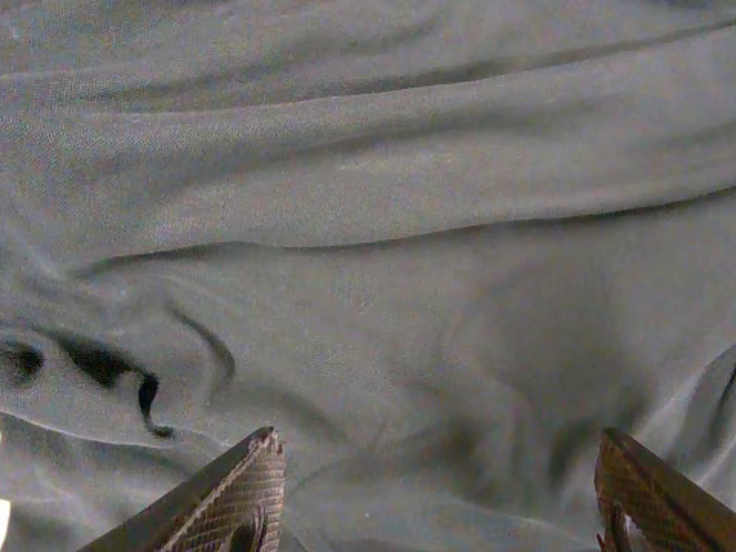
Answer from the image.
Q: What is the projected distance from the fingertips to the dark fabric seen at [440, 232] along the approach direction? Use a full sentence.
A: The gripper's remaining advance to be level with the dark fabric seen at [440, 232] is 16.2 cm.
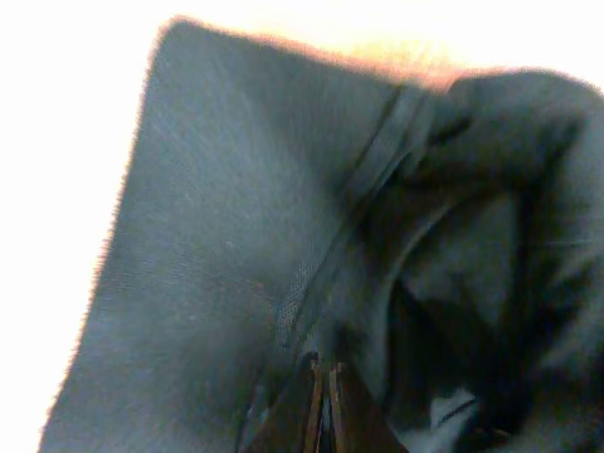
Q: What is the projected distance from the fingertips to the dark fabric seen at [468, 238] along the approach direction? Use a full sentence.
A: The gripper's remaining advance to be level with the dark fabric seen at [468, 238] is 4.5 cm.
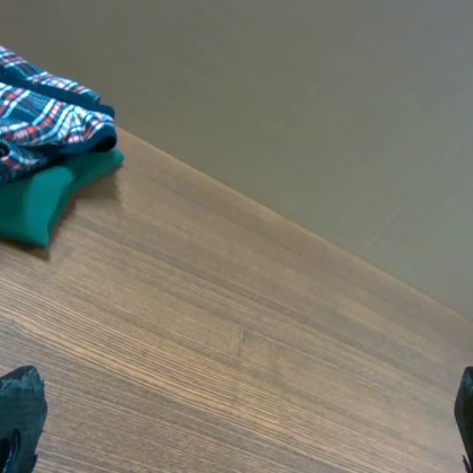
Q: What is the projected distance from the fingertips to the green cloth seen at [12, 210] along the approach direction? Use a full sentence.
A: The gripper's remaining advance to be level with the green cloth seen at [12, 210] is 22.0 cm.
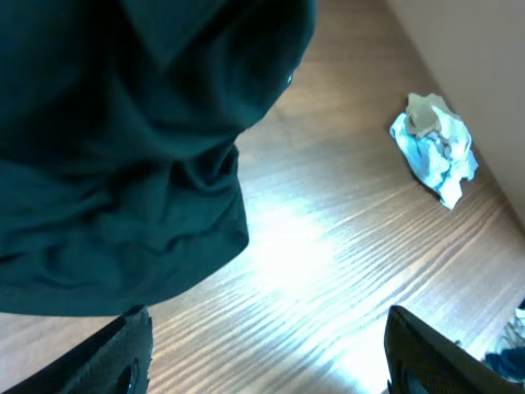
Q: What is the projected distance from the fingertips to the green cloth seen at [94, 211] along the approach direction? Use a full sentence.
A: The gripper's remaining advance to be level with the green cloth seen at [94, 211] is 22.9 cm.
